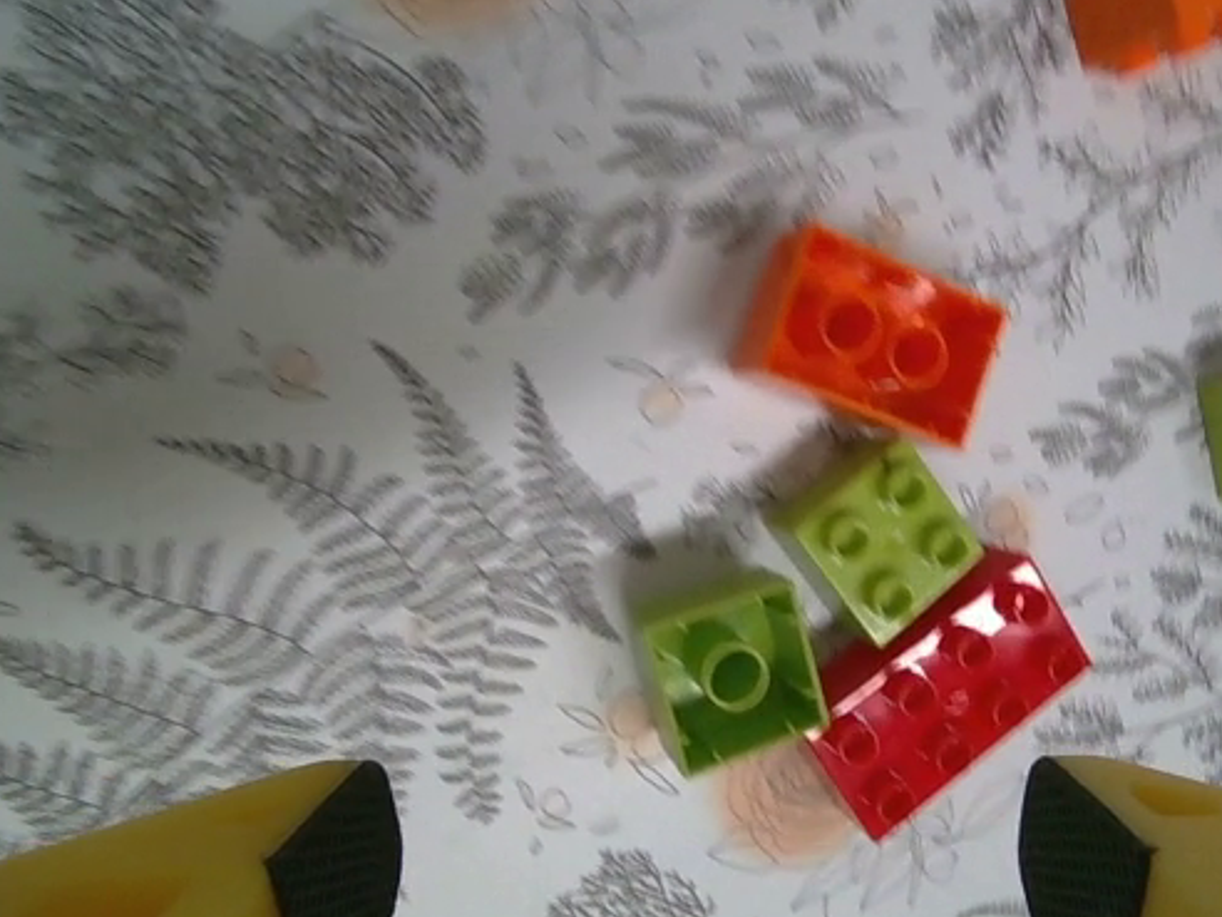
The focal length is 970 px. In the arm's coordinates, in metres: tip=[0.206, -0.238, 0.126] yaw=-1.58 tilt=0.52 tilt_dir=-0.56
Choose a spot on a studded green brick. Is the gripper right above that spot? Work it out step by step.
Studded green brick: pixel (728, 664)
Going straight down, the gripper lands at: (553, 607)
Error right in the image ≈ 0.033 m
Error up in the image ≈ -0.011 m
Image right, in the arm's axes = (cos(yaw), sin(yaw)) = (cos(-1.58), sin(-1.58)) = (-0.009, -1.000)
Image up, in the arm's axes = (-sin(yaw), cos(yaw)) = (1.000, -0.009)
Move = error right × image right + error up × image up = 0.033 × (-0.009, -1.000) + (-0.011) × (1.000, -0.009) = (-0.011, -0.033) m
Goal = tip + move = (0.206, -0.238) + (-0.011, -0.033) = (0.195, -0.271) m
Length of the move = √((-0.011)² + (-0.033)²) = 0.035 m
Lined up (within 0.02 m)? 0.035 ≥ 0.02, so no
